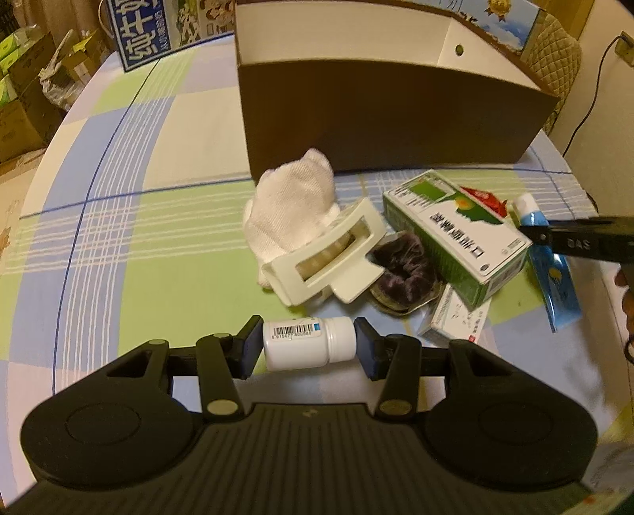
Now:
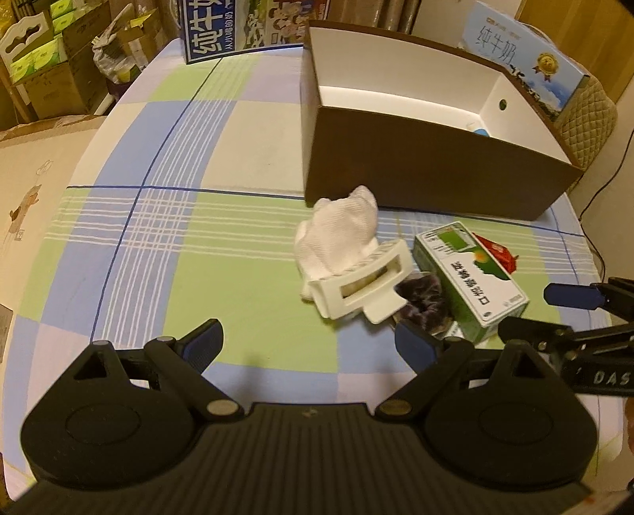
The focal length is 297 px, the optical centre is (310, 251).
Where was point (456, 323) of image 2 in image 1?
[449, 286]
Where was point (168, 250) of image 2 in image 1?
[115, 262]
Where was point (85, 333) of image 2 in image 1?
[47, 365]
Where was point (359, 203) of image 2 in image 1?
[306, 165]
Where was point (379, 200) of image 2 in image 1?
[334, 162]
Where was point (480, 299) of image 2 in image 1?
[473, 251]
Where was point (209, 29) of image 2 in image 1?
[141, 32]
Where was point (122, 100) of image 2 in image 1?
[65, 121]
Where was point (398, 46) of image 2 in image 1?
[334, 9]
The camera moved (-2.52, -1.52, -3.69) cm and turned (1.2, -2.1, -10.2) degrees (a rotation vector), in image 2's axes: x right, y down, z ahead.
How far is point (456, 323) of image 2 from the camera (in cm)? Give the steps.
Match in image 1: (449, 286)
Lens distortion: too large to triangulate
Estimated depth ≈ 22.6 cm
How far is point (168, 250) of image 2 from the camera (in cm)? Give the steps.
Match in image 1: (115, 262)
Lens distortion: too large to triangulate
Estimated depth ≈ 26.0 cm
